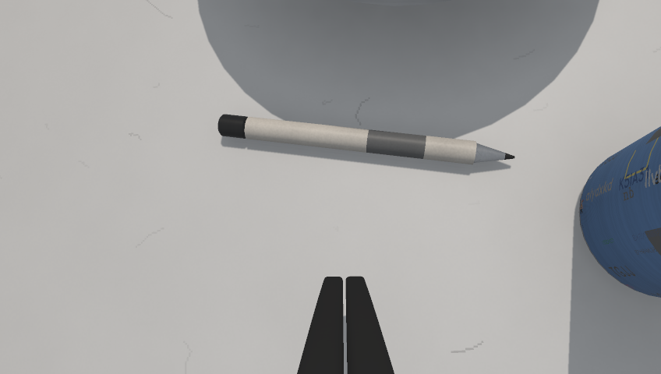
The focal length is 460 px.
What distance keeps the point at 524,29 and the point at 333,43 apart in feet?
0.251

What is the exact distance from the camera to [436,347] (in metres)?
0.162

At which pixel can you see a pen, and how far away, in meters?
[358, 139], 0.173 meters

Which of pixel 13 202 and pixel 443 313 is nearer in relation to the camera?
pixel 443 313

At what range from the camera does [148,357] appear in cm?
17.2

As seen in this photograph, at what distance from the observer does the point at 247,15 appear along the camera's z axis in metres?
0.199

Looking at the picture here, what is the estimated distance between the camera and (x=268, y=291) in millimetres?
172

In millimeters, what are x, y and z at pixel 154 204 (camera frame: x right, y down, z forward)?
(-70, 7, 185)

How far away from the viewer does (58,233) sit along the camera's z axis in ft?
0.611

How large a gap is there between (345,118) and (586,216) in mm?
93

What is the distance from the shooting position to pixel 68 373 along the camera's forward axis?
0.569ft

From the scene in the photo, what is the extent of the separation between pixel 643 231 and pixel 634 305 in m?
0.047

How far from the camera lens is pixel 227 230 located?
0.588 feet

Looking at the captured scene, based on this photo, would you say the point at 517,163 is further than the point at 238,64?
No

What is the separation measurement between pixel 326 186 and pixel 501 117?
0.236ft

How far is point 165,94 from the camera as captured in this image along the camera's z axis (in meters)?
0.195

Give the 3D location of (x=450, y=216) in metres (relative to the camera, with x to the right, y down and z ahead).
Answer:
(0.044, 0.011, 0.171)
